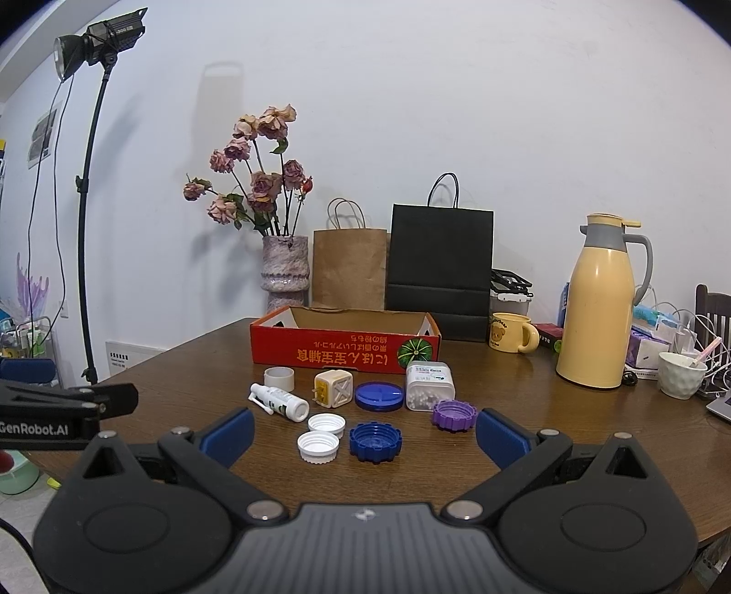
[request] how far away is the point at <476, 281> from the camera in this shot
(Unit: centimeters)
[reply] In this image, the depth of the point at <476, 281> is roughly 79.0 cm.
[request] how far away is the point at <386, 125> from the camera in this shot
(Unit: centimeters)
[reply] In this image, the depth of the point at <386, 125> is roughly 84.0 cm.
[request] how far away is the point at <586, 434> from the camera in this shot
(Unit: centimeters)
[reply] In this image, the depth of the point at <586, 434> is roughly 35.8 cm.
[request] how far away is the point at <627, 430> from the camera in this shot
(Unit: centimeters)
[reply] In this image, the depth of the point at <627, 430> is roughly 35.3 cm.
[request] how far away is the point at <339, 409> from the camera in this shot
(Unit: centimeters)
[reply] In this image, the depth of the point at <339, 409> is roughly 43.6 cm.
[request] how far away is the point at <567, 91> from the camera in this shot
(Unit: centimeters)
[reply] In this image, the depth of the point at <567, 91> is roughly 71.6 cm.
